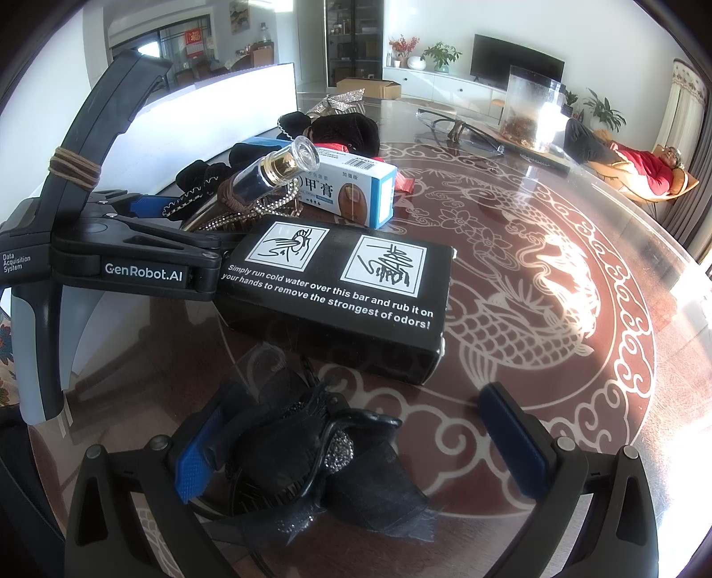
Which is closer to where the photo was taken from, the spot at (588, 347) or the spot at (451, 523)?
Looks like the spot at (451, 523).
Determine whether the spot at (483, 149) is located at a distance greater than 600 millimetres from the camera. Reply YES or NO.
NO.
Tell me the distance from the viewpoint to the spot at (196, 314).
That's 134 millimetres.
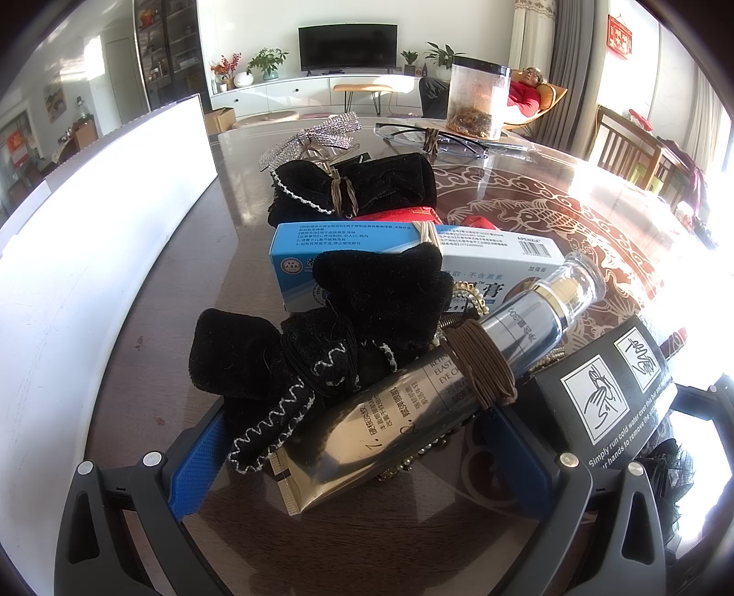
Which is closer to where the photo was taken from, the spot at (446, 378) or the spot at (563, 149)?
Looks like the spot at (446, 378).
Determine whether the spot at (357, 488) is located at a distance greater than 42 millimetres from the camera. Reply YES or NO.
YES.
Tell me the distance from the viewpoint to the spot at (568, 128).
That's 1369 millimetres.
